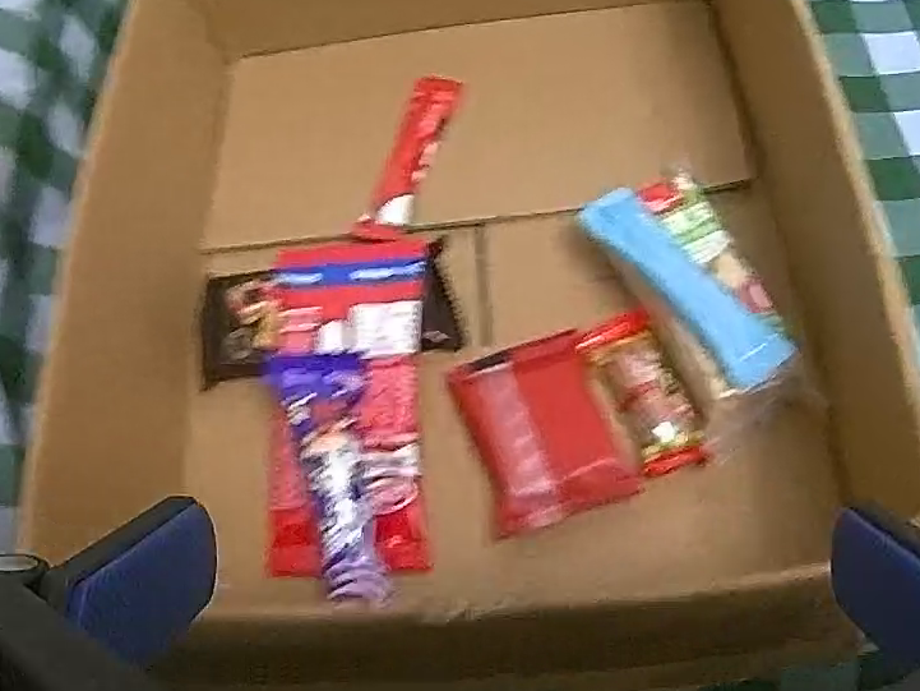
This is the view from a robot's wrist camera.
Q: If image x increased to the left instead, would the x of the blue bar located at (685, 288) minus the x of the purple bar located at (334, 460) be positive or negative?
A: negative
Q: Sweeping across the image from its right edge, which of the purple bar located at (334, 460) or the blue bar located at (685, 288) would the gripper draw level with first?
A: the blue bar
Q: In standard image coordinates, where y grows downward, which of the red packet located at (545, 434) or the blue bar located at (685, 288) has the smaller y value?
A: the blue bar
